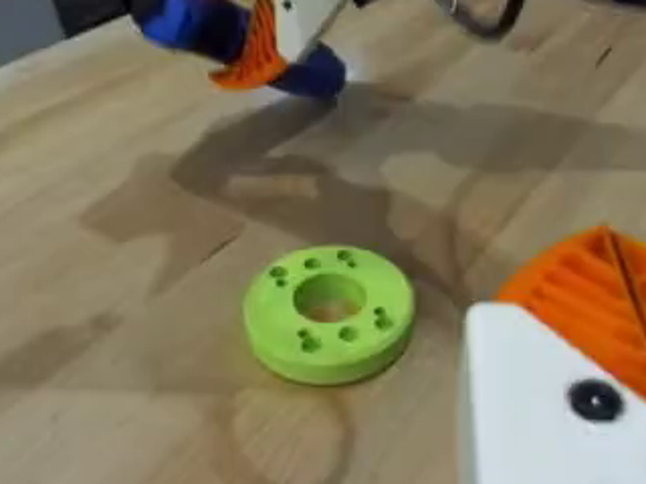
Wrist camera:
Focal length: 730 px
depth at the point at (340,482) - 32.5 centimetres
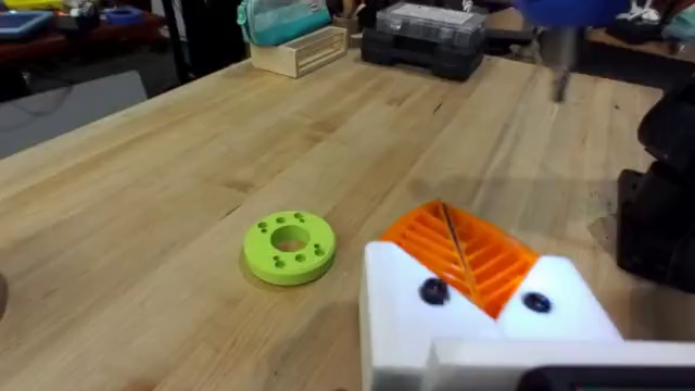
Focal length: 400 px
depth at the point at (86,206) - 44.1 centimetres
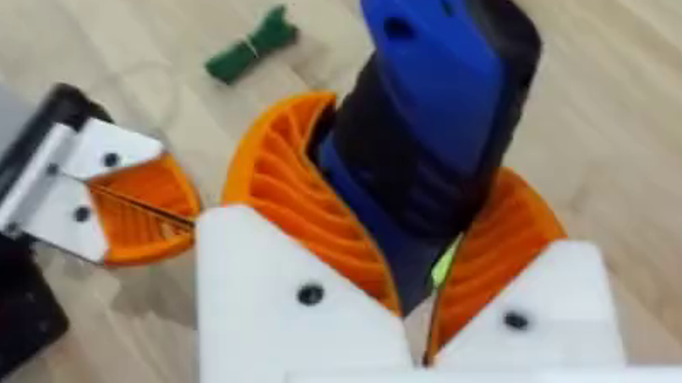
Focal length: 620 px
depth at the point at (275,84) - 67.6 centimetres
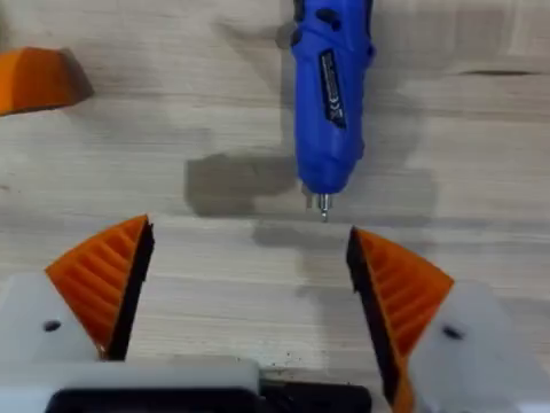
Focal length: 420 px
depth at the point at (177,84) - 31.0 centimetres
